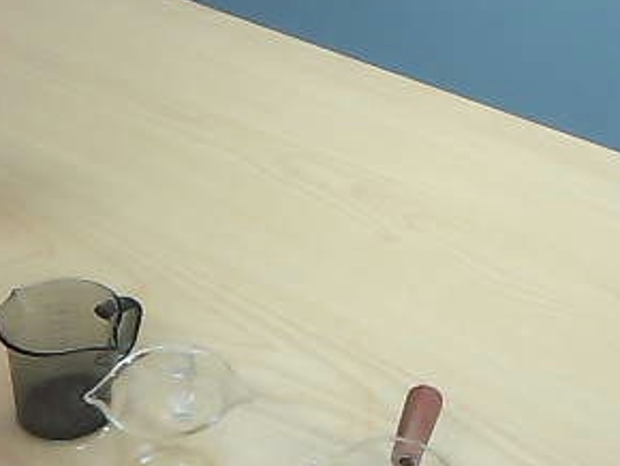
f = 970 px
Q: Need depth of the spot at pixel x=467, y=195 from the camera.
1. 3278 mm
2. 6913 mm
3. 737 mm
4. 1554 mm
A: 3
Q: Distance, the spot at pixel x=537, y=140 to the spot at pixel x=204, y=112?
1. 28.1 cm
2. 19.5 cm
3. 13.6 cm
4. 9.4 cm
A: 1
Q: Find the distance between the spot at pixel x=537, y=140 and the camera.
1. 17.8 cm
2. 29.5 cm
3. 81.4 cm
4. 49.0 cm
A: 3
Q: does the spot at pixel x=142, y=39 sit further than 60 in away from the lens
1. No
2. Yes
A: 1
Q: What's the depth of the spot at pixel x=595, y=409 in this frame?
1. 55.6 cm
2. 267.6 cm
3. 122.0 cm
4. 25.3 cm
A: 1
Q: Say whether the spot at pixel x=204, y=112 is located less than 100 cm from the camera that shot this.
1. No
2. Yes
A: 2
